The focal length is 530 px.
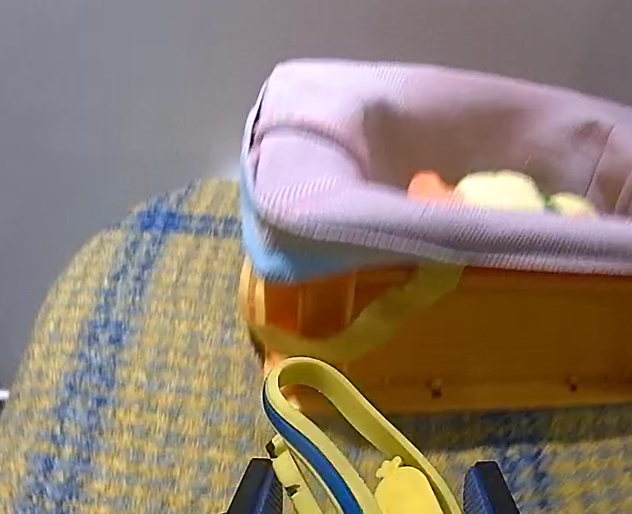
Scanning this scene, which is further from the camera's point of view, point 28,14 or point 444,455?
point 28,14

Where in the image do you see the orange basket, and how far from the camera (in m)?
[465, 343], 0.266 m

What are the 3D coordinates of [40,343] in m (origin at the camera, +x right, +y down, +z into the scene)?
(-0.196, 0.053, 0.338)

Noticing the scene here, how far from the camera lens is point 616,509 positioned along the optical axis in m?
0.26

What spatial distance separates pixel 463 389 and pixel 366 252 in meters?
0.13

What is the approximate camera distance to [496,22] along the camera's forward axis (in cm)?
40.0

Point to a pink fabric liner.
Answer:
(465, 163)

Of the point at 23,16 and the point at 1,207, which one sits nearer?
the point at 23,16

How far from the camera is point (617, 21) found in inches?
15.06

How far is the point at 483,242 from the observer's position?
20.5 cm

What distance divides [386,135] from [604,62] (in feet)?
0.81

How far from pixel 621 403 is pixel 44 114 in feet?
1.81

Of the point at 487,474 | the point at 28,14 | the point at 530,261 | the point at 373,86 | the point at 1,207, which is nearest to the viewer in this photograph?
the point at 487,474

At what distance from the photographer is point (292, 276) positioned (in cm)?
22.1

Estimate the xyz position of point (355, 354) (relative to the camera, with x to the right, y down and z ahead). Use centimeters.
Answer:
(1.9, 4.7, 25.6)

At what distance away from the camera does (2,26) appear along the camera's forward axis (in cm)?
40.2

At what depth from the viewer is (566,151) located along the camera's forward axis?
343 mm

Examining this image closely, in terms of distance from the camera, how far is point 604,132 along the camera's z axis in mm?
335

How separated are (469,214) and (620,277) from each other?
99 millimetres
